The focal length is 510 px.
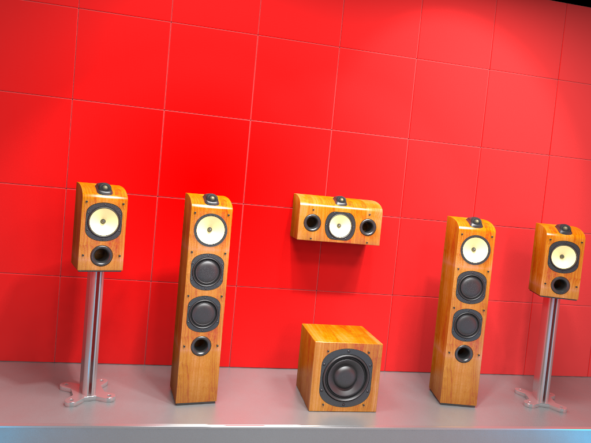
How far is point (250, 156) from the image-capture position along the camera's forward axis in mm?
3054

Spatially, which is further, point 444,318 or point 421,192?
point 421,192

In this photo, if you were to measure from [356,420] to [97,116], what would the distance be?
2148mm

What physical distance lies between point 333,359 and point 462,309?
30.7 inches

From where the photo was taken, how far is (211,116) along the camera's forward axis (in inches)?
118

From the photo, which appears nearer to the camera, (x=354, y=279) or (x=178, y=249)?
(x=178, y=249)

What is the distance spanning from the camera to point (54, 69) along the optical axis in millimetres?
2826

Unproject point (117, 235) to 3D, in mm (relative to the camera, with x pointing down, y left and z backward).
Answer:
(65, 849, -2442)

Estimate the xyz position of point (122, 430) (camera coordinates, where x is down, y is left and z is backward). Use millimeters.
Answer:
(917, 762, -2249)

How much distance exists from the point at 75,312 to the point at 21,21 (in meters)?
1.63

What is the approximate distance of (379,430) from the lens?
247 cm

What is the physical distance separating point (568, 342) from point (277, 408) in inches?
86.6

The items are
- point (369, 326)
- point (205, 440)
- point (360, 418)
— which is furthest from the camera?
point (369, 326)

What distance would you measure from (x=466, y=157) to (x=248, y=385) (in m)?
1.96

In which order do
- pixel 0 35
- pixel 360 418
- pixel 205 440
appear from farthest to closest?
pixel 0 35
pixel 360 418
pixel 205 440

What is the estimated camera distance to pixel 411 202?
128 inches

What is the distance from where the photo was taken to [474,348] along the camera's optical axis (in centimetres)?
281

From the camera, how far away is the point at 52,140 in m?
2.85

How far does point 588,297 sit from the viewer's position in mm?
3541

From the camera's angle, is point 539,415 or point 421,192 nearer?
point 539,415

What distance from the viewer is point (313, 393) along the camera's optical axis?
2584mm

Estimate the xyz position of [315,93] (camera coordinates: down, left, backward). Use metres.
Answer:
(-0.78, -0.12, -3.10)

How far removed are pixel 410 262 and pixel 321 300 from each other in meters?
0.63
